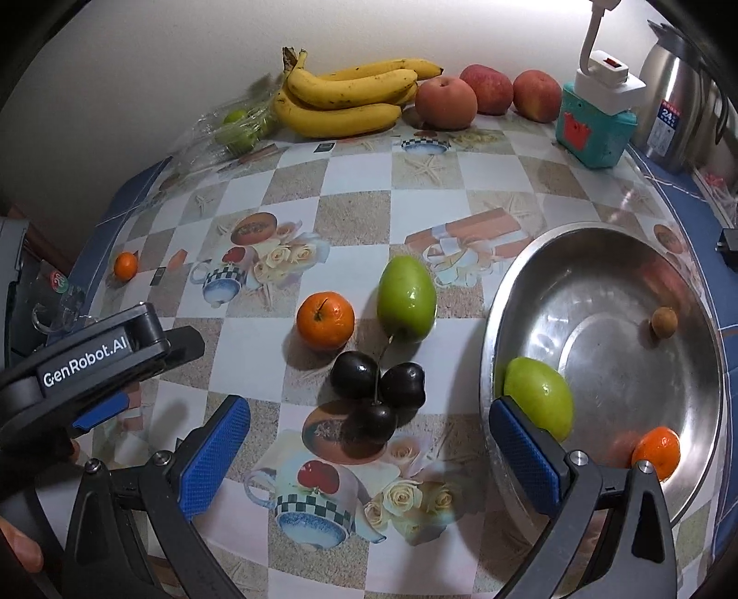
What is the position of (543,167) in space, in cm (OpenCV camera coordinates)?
(18.2, -15.6, 22.1)

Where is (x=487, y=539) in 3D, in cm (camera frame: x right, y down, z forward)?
(7.1, 13.1, 11.7)

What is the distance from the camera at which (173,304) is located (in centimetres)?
23.4

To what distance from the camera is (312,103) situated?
0.27m

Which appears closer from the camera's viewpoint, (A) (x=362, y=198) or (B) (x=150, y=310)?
(B) (x=150, y=310)

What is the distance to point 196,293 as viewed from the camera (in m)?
0.23

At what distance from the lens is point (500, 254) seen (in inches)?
7.52

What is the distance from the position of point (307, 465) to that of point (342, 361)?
70 millimetres

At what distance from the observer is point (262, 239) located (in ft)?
0.79

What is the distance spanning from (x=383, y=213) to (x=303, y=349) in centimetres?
12.8

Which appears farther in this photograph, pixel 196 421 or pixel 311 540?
pixel 196 421

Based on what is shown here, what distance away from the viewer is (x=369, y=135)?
0.934 feet

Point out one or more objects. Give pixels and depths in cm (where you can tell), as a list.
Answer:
- steel bowl [692, 483]
- tangerine [657, 449]
- desk [461, 175]: 23.0 cm
- dark plums [376, 392]: 15.1 cm
- green fruit [539, 396]: 11.8 cm

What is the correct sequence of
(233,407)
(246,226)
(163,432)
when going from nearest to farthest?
(233,407), (163,432), (246,226)

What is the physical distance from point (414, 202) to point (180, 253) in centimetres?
25.6

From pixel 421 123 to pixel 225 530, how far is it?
0.45 meters

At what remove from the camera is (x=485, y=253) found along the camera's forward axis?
0.636 ft

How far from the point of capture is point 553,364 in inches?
6.00
